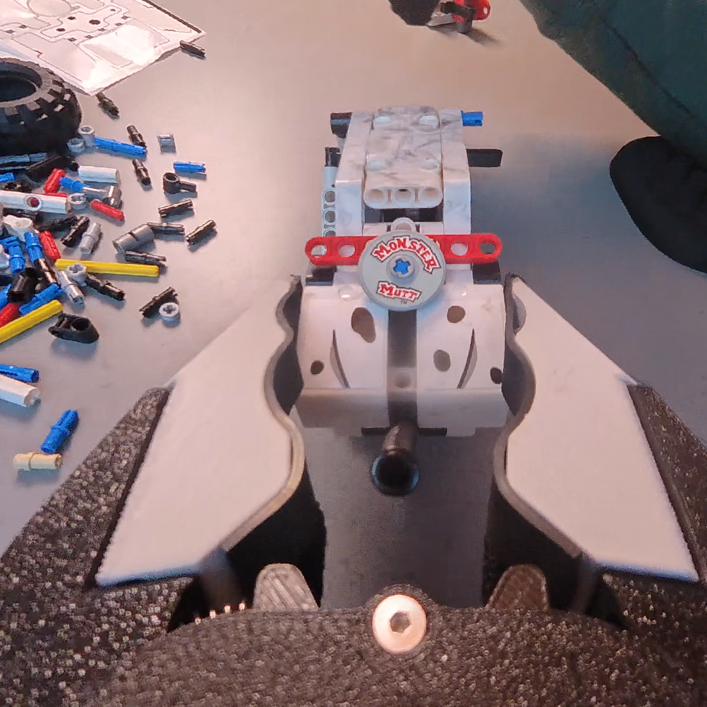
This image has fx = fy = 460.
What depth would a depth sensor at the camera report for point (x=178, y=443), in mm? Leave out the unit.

85

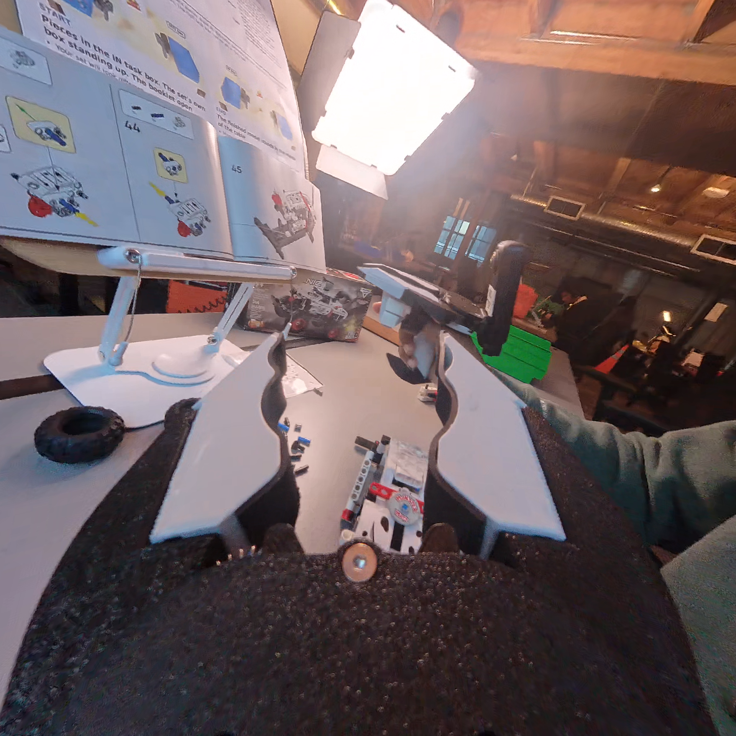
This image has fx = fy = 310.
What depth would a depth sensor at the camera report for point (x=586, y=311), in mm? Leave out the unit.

3401

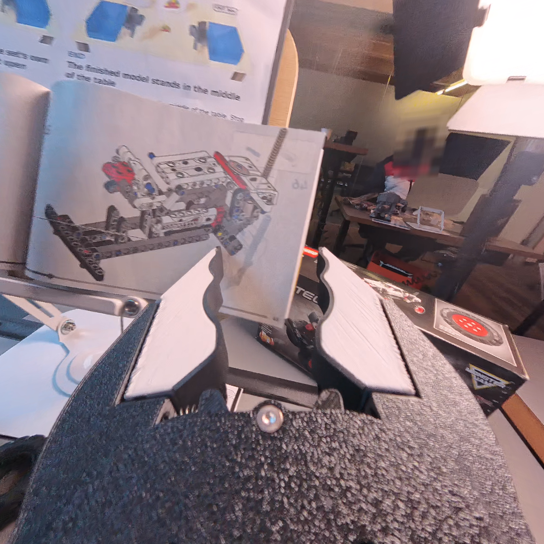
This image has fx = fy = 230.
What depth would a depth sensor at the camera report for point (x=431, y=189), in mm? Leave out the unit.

1445

